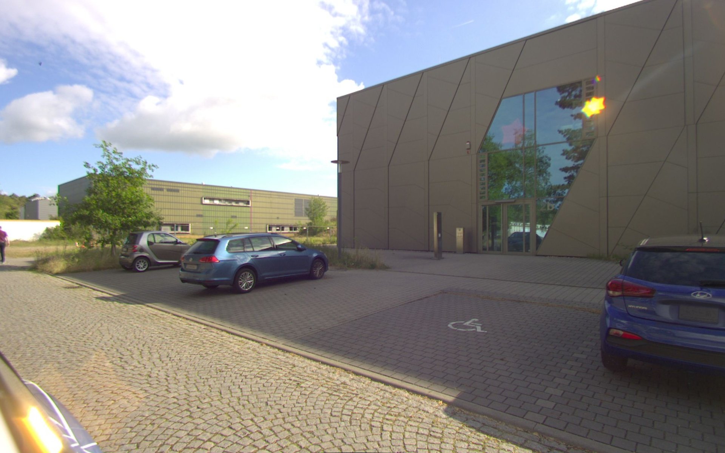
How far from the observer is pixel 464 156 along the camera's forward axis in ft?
63.5

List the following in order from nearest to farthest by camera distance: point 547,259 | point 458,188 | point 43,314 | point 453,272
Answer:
point 43,314, point 453,272, point 547,259, point 458,188

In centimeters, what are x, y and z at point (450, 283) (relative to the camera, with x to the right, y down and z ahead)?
(252, 152, 1014)

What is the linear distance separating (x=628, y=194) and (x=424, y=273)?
30.3 feet

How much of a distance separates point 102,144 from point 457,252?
17827mm

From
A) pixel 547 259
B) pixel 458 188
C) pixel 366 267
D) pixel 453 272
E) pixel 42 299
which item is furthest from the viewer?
pixel 458 188

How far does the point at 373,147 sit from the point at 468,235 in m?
8.10

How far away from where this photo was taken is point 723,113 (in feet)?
43.0

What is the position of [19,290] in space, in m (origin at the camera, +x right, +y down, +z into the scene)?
(-9.44, 1.77, 10.53)

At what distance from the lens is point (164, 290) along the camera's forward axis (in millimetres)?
10303

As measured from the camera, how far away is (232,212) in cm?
7885

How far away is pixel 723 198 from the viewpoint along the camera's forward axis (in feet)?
42.9

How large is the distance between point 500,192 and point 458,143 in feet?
78.3

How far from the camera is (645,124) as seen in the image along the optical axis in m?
14.5

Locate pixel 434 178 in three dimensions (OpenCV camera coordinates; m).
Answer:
(4.24, -2.46, 20.44)

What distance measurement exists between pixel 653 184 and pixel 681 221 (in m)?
1.62

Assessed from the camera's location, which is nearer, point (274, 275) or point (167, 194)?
point (274, 275)

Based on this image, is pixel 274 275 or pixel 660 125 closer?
pixel 274 275

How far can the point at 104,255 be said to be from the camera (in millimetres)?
17011

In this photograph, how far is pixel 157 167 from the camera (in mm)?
18192

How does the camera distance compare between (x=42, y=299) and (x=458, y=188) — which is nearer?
(x=42, y=299)

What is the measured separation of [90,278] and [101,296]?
15.2ft

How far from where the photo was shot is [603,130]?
15376 millimetres
